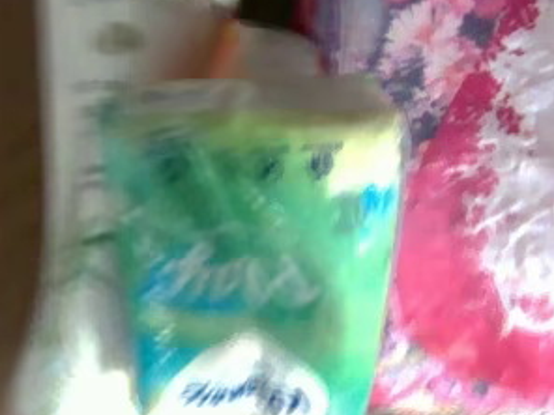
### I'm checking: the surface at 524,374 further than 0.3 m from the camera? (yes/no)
no

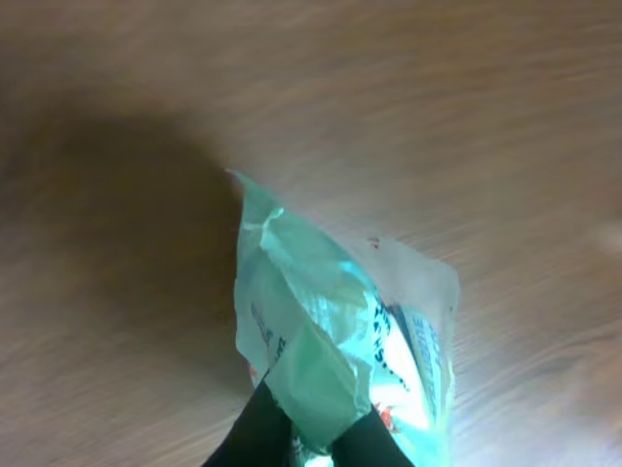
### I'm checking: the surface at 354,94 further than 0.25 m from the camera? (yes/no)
no

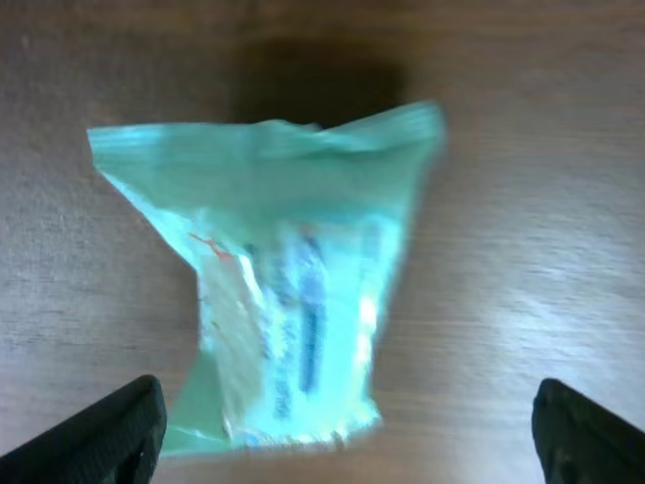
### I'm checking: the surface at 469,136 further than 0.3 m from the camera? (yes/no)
no

